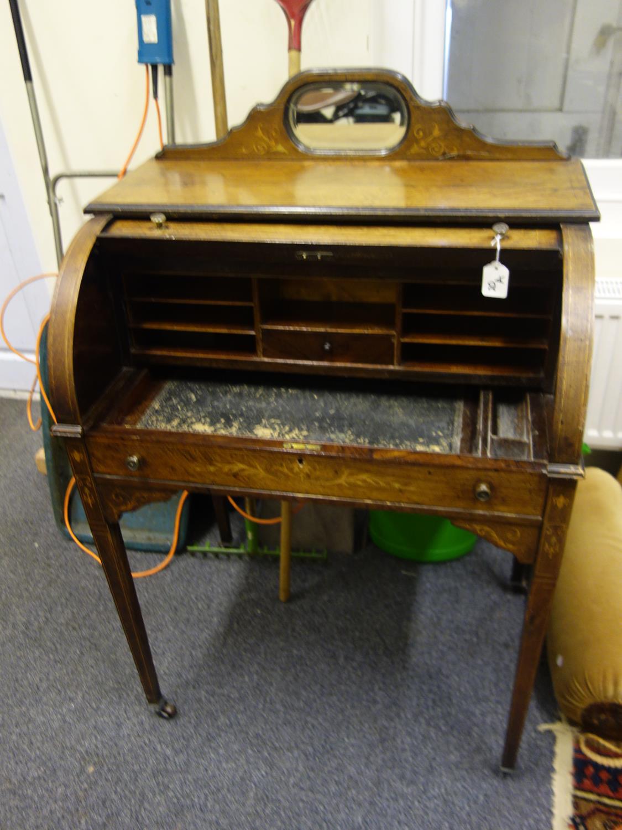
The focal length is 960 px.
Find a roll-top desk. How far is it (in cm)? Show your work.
Location: (333, 330)
Edges: (54, 330), (586, 335)
Apparent size = √((586 - 54)² + (335 - 330)²) = 532 px
True size ≈ 82.7 cm
Distance = focal length × true size / apparent size = 960 × 82.7 / 532 = 149.2 cm
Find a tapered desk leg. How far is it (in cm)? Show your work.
Location: (538, 609)
Edges: (506, 768), (563, 480)
Apparent size = √((563 - 506)² + (768 - 480)²) = 294 px
True size ≈ 44.4 cm
Distance = focal length × true size / apparent size = 960 × 44.4 / 294 = 145.0 cm
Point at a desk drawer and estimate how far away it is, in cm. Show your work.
Location: (319, 474)
Edges: (90, 454), (545, 494)
Apparent size = √((545 - 90)² + (494 - 454)²) = 457 px
True size ≈ 68.6 cm
Distance = focal length × true size / apparent size = 960 × 68.6 / 457 = 144.1 cm
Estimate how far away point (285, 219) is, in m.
1.44
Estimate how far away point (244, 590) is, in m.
2.07
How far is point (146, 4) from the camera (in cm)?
182.3
